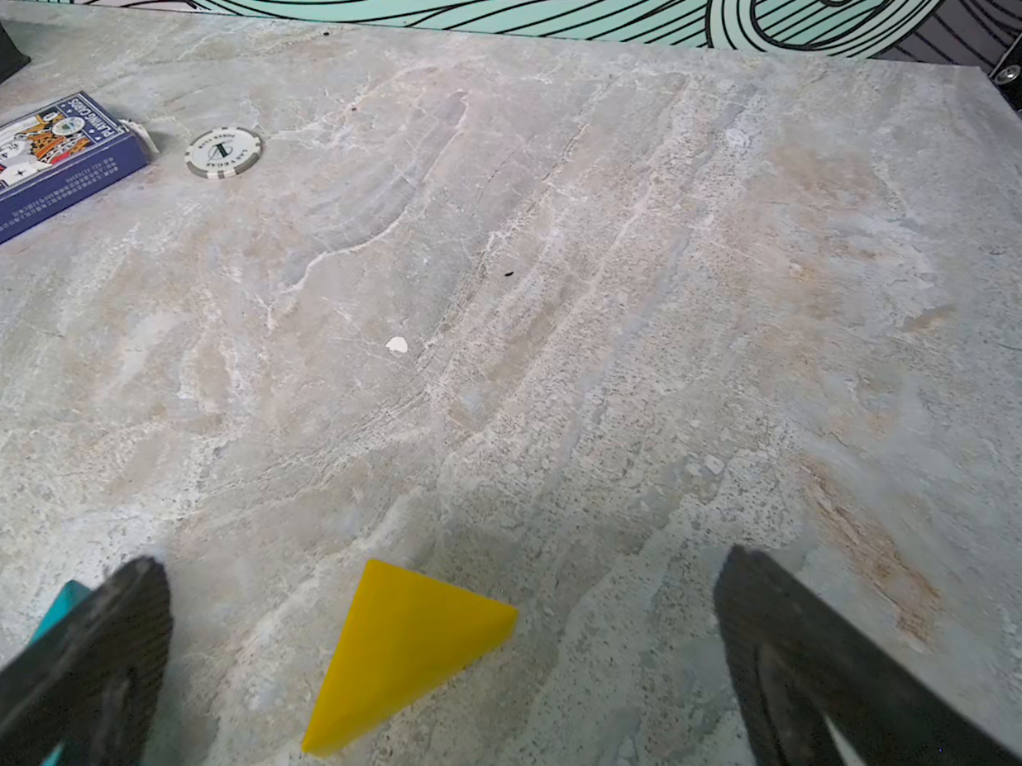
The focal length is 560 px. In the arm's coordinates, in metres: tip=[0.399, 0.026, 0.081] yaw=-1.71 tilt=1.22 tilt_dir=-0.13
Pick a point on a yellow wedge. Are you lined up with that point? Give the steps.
Yellow wedge: at (402, 651)
Going straight down, the gripper lands at: (439, 716)
Gap right in the image ≈ -0.009 m
Gap up in the image ≈ 0.010 m
Image right, in the arm's axes = (cos(yaw), sin(yaw)) = (cos(-1.71), sin(-1.71)) = (-0.139, -0.990)
Image up, in the arm's axes = (-sin(yaw), cos(yaw)) = (0.990, -0.139)
Move = gap right × image right + gap up × image up = -0.009 × (-0.139, -0.990) + 0.010 × (0.990, -0.139) = (0.011, 0.008) m
New position = tip + move = (0.399, 0.026) + (0.011, 0.008) = (0.410, 0.034) m
Distance to move = √(0.011² + 0.008²) = 0.014 m
Lined up (within 0.02 m)? 0.014 < 0.02, so yes
